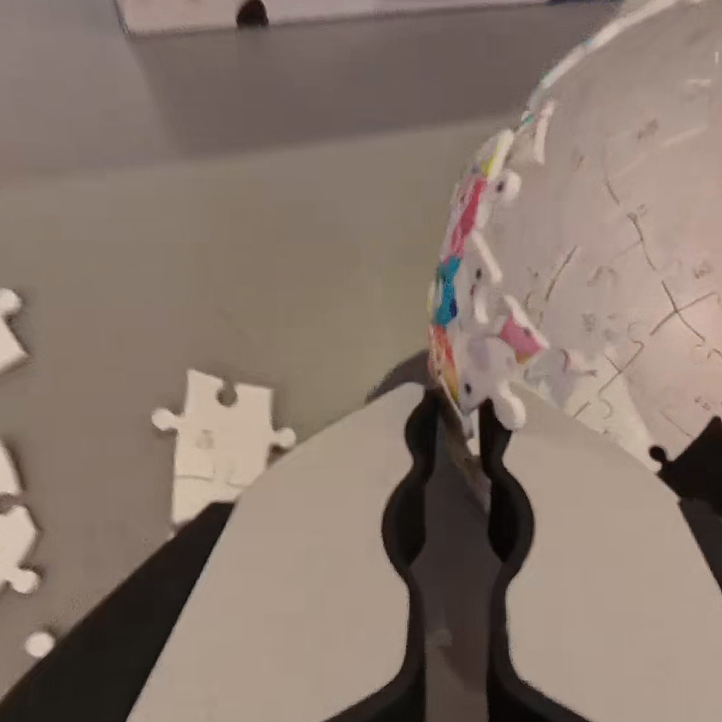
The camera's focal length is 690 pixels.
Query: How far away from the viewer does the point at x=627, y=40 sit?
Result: I'd say 12.7cm.
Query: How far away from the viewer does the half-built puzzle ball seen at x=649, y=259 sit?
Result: I'd say 17.2cm.
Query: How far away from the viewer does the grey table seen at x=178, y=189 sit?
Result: I'd say 23.0cm.
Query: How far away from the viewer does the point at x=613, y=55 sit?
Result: I'd say 12.9cm.
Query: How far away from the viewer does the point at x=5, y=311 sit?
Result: I'd say 20.8cm.
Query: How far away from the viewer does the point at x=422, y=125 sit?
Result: I'd say 25.0cm.
